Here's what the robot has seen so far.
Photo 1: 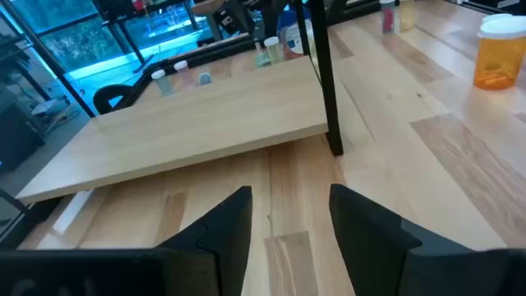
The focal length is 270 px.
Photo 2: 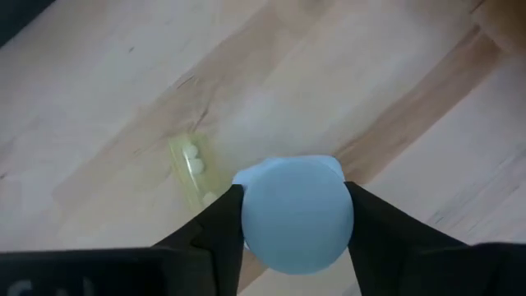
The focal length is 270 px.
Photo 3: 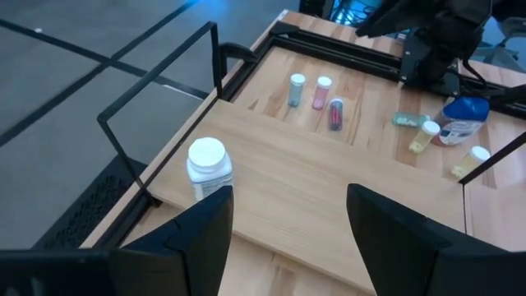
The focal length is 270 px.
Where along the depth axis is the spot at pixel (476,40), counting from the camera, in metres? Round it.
0.47
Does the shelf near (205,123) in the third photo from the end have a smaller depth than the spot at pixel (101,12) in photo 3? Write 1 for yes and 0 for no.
1
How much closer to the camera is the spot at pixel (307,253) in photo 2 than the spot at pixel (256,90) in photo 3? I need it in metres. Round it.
0.46
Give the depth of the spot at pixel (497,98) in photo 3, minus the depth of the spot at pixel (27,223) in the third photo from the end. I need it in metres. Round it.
0.20
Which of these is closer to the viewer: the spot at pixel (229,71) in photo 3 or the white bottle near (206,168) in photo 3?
white bottle near (206,168) in photo 3
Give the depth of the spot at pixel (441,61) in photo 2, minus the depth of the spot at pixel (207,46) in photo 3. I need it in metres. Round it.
-1.92
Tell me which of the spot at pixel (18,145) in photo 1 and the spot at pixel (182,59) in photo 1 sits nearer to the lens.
spot at pixel (182,59) in photo 1
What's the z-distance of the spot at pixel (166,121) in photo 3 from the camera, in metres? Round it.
1.58
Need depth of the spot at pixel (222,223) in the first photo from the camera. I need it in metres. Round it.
0.07
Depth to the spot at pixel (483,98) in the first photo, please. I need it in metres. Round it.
0.30
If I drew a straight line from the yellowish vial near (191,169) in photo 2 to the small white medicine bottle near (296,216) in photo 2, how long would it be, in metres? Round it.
0.10
